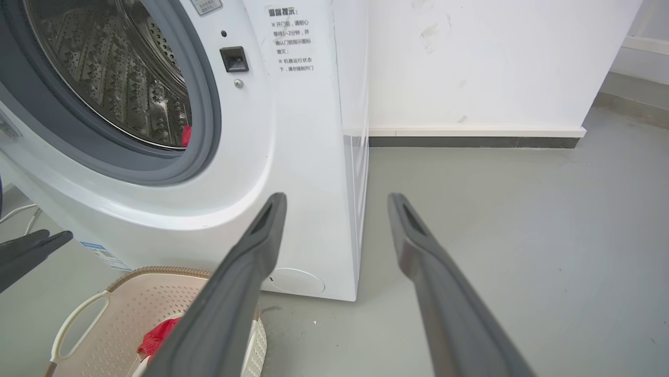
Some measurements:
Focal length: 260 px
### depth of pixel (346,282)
18.1 inches

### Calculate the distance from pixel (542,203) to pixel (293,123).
29.2 inches

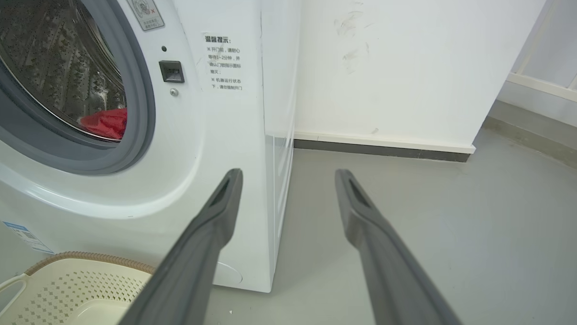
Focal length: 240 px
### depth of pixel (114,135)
16.4 inches

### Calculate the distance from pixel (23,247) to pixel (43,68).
18.6 inches

